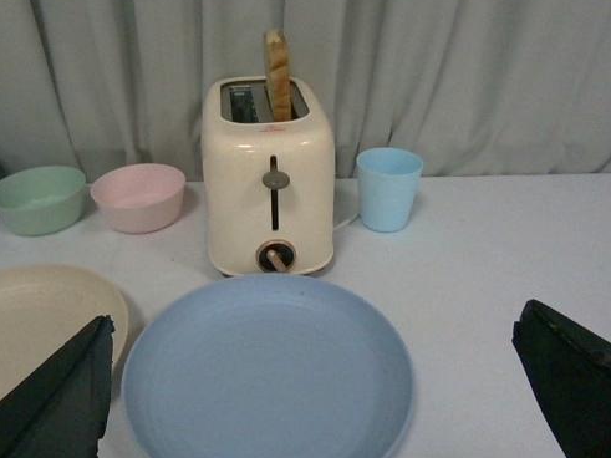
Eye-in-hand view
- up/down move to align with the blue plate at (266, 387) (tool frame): 257 millimetres down
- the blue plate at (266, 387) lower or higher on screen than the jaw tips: lower
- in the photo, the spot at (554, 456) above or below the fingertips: below
